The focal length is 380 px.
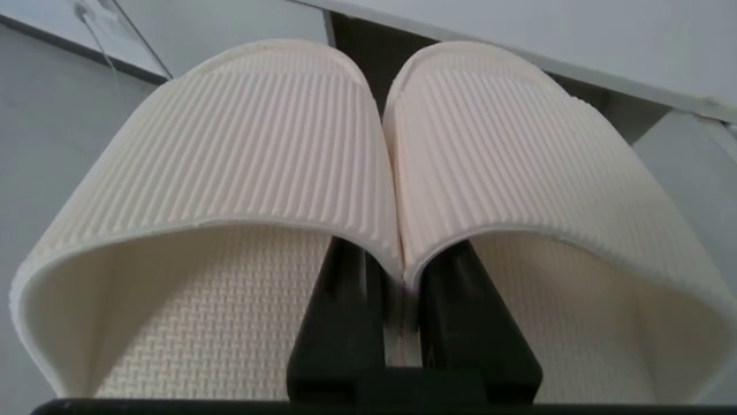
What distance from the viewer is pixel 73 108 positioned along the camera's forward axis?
1.578 meters

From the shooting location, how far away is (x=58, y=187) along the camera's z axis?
1.449 meters

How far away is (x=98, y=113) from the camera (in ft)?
5.068

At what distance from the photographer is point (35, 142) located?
1.545m

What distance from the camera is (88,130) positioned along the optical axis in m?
1.525

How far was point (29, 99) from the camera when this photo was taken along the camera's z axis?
1632mm

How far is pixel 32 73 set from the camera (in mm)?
1678

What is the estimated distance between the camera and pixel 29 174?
4.896 ft
